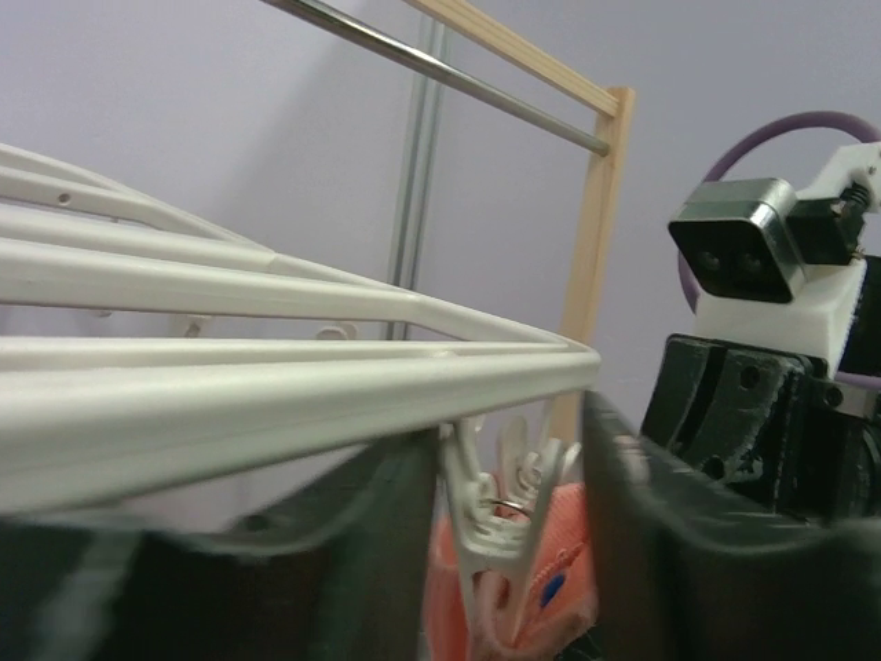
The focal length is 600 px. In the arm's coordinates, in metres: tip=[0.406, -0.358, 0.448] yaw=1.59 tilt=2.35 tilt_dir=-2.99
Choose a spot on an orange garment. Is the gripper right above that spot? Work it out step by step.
Orange garment: pixel (558, 620)
Where the gripper would land: (481, 622)
Error right in the image ≈ 0.022 m
Error up in the image ≈ 0.018 m
Image right, in the arm's axes = (cos(yaw), sin(yaw)) = (cos(1.59), sin(1.59)) = (-0.019, 1.000)
Image up, in the arm's axes = (-sin(yaw), cos(yaw)) = (-1.000, -0.019)
Move = error right * image right + error up * image up = 0.022 * (-0.019, 1.000) + 0.018 * (-1.000, -0.019) = (-0.018, 0.022) m
New position = tip + move = (0.406, -0.358) + (-0.018, 0.022) = (0.388, -0.336) m
Length of the move = sqrt((-0.018)^2 + 0.022^2) = 0.028 m
Lined up (within 0.02 m)? 0.028 >= 0.02, so no
